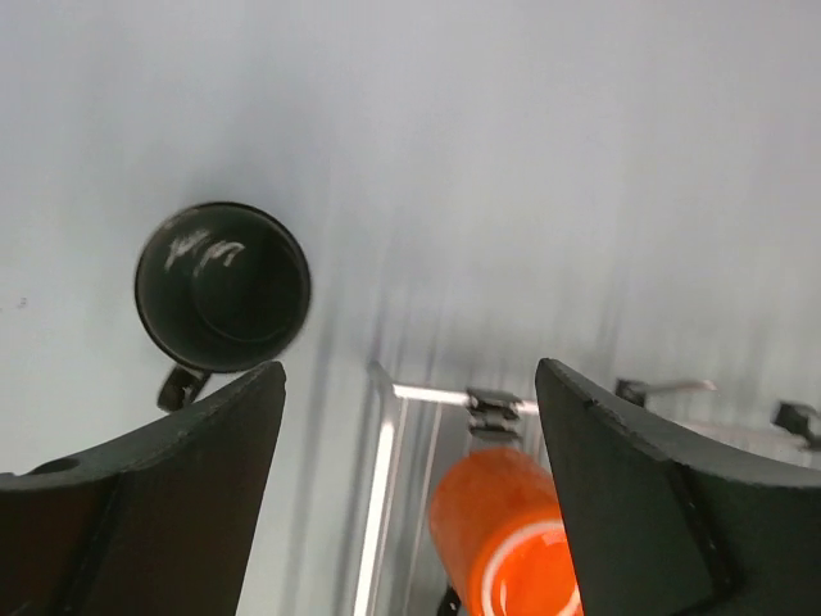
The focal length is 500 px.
[request] Project the centers of the orange cup at (507, 526) and the dark grey-green cup at (223, 288) onto the image's horizontal axis. Which end of the resulting interval, left or right, comes from the dark grey-green cup at (223, 288)?
[reply] Left
[request] To stop the dark grey-green cup at (223, 288) from being pushed sideways into the orange cup at (507, 526), which side of the dark grey-green cup at (223, 288) should a stopper go on, right or left, as the camera sees it?
[reply] Right
